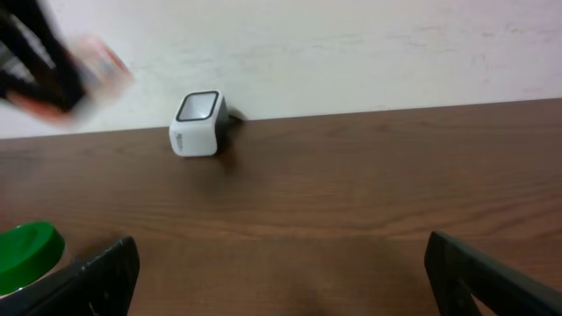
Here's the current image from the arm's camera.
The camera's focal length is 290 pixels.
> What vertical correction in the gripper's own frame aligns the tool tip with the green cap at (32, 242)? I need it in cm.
10.6 cm down
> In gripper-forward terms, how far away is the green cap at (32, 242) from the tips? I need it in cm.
12.7 cm
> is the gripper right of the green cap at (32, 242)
yes
